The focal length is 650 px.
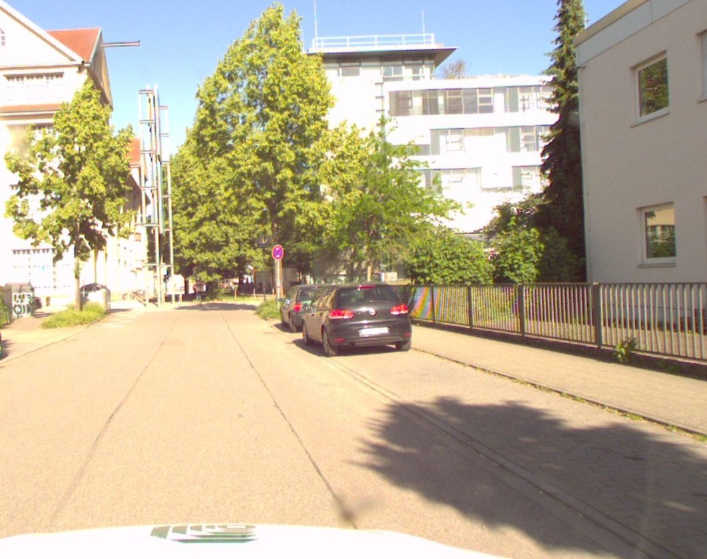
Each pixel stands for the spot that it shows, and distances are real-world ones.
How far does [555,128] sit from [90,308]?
2015cm

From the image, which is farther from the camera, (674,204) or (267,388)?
(674,204)

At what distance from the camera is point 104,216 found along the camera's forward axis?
1043 inches

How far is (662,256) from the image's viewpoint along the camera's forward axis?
1852cm

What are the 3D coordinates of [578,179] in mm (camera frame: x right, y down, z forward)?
(7230, -3378, 24684)

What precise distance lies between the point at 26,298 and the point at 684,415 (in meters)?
30.4

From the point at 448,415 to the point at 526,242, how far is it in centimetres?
1434

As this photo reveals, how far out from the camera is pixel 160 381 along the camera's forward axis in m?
9.91

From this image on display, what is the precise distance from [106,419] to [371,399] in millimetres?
3404

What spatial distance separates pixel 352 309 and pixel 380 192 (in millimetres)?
36047

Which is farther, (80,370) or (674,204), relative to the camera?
(674,204)

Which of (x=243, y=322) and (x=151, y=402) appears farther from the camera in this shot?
(x=243, y=322)

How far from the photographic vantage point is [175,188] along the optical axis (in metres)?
48.7

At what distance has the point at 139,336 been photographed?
62.6 feet

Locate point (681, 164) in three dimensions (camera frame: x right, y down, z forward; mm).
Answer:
(7302, -2678, 17572)

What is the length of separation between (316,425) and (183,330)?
600 inches

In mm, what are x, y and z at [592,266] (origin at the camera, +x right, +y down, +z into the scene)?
(6528, -356, 21100)

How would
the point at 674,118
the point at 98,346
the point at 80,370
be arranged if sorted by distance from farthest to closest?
1. the point at 674,118
2. the point at 98,346
3. the point at 80,370

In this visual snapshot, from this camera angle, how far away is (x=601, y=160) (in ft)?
67.1

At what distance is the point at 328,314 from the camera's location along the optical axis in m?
13.4

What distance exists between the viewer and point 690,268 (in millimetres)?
17424

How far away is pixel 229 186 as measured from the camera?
26736 millimetres

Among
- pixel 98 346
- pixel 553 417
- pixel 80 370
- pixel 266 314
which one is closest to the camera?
pixel 553 417
